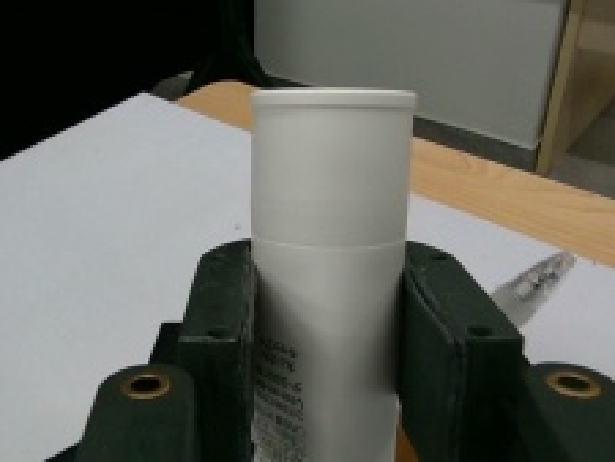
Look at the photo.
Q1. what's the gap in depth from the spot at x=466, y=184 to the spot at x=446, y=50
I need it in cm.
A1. 101.0 cm.

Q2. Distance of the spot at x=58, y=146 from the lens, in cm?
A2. 47.7 cm.

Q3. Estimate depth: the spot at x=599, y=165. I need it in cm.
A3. 151.0 cm.

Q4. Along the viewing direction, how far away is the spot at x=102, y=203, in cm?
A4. 40.8 cm.

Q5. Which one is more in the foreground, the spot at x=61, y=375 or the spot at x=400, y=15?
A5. The spot at x=61, y=375.

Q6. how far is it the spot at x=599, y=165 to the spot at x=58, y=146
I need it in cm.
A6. 138.6 cm.

